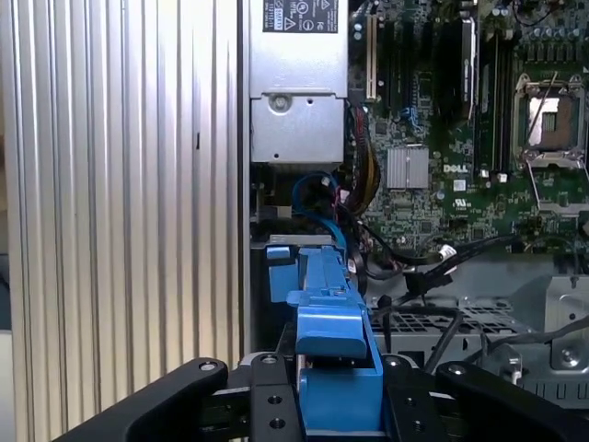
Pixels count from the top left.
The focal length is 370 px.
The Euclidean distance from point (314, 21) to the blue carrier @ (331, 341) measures 22 cm.
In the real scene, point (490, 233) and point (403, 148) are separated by 14 cm, point to point.
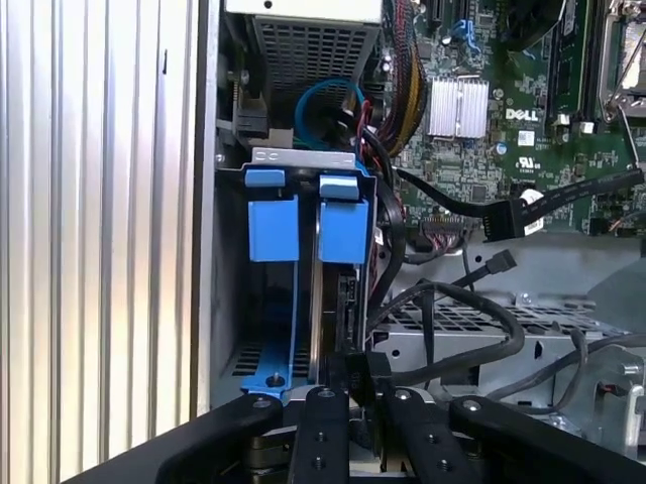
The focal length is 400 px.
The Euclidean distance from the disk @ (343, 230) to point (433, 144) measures 17 cm.
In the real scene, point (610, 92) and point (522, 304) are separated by 18 cm, point to point.
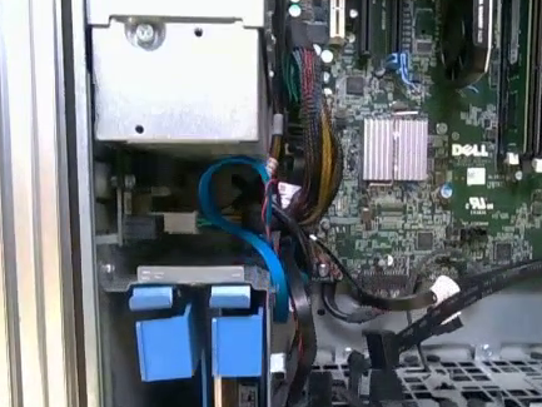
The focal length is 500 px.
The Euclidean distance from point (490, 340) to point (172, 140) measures 29 cm.
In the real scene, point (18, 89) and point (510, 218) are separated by 36 cm, point to point.
